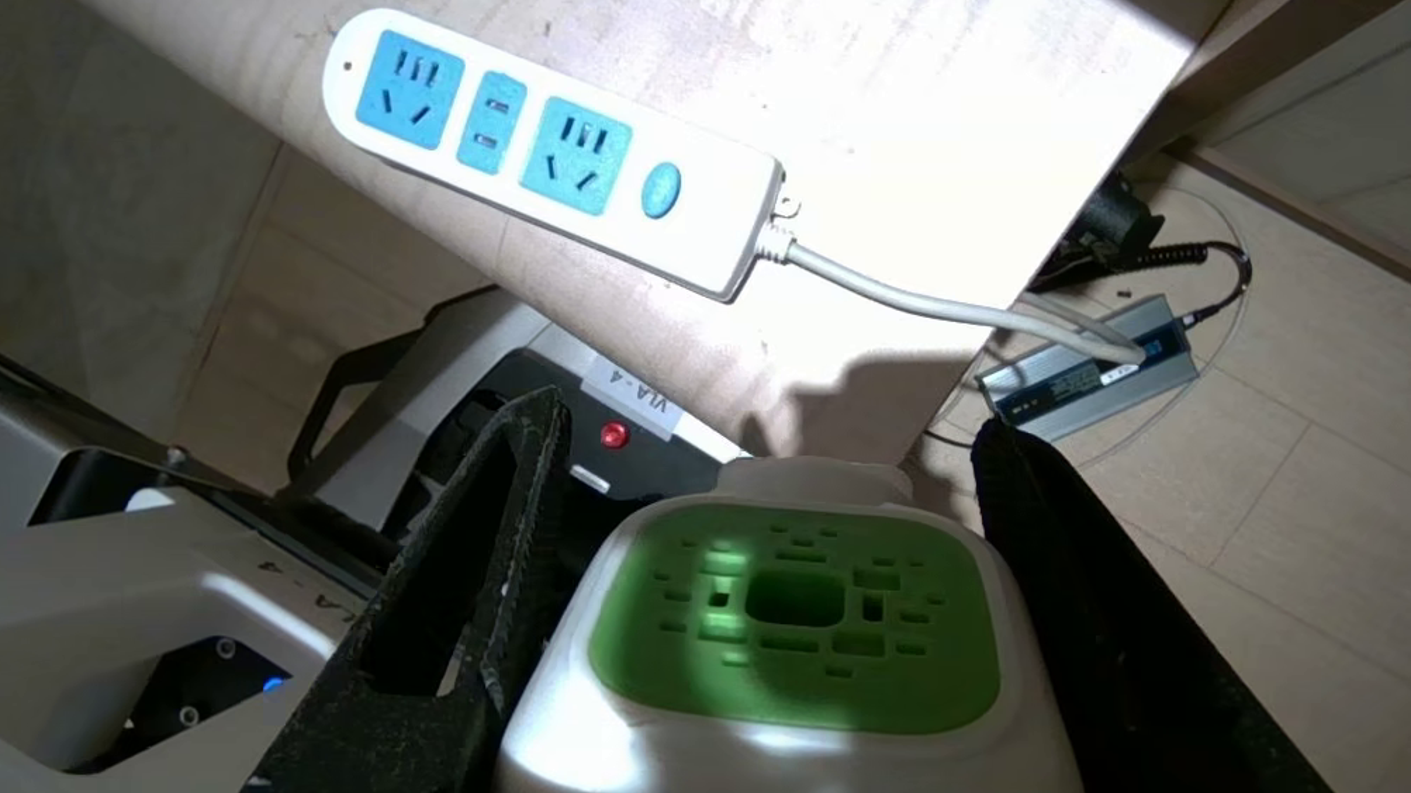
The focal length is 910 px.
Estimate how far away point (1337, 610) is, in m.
1.092
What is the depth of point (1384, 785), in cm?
112.3
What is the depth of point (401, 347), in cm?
98.8
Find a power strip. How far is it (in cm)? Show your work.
Pixel: (569, 155)
Edge pixels: (327, 61), (759, 234)
Size in the image = √((759 - 327)² + (234 - 61)²) = 465 px
Actual size ≈ 18.3 cm
Depth = focal length · actual size / size in the image = 910 · 18.3 / 465 = 35.8 cm
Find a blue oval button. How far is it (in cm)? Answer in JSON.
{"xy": [663, 183], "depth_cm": 33.3}
